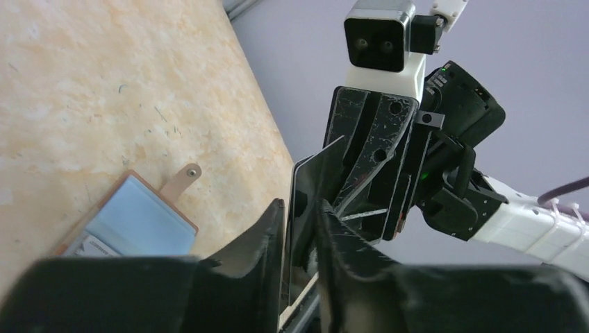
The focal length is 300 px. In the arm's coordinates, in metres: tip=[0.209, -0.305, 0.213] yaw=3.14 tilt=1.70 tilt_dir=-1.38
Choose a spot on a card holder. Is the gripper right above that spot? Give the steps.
Card holder: at (135, 225)
Spot straight below the gripper: (71, 317)
Gap right in the image ≈ 0.002 m
Gap up in the image ≈ 0.084 m
Image right, in the arm's axes = (cos(yaw), sin(yaw)) = (cos(3.14), sin(3.14)) = (-1.000, 0.002)
Image up, in the arm's axes = (-sin(yaw), cos(yaw)) = (-0.002, -1.000)
Move = gap right · image right + gap up · image up = 0.002 · (-1.000, 0.002) + 0.084 · (-0.002, -1.000) = (-0.002, -0.084) m
Target = tip + move = (0.209, -0.305) + (-0.002, -0.084) = (0.207, -0.389) m
Distance to move = √((-0.002)² + (-0.084)²) = 0.084 m
Lined up (within 0.02 m)? 0.084 ≥ 0.02, so no
